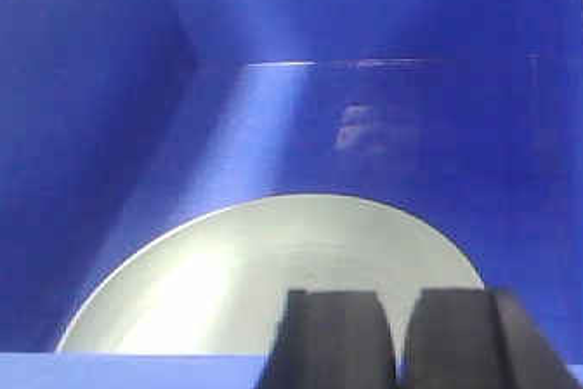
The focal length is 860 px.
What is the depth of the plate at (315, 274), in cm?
44.8
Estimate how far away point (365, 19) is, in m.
0.69
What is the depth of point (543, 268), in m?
0.50
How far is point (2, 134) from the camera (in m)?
0.48
